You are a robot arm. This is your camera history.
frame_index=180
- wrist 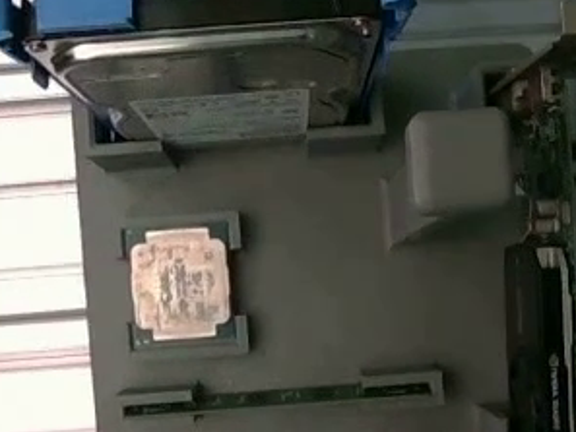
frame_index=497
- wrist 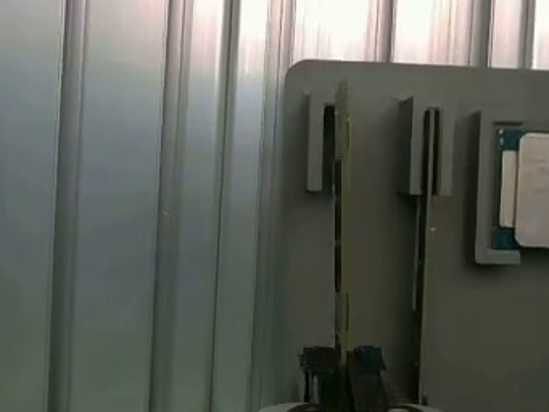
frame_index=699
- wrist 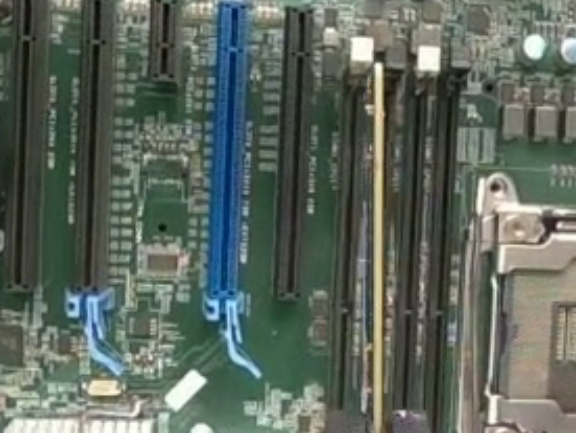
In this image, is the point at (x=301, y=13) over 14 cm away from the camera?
Yep

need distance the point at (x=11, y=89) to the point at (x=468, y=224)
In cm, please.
Roughly 14.8 cm

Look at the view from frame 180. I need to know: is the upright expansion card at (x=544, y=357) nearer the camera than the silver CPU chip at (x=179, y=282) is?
Yep

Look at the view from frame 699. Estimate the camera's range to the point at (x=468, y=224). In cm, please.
Roughly 26.6 cm

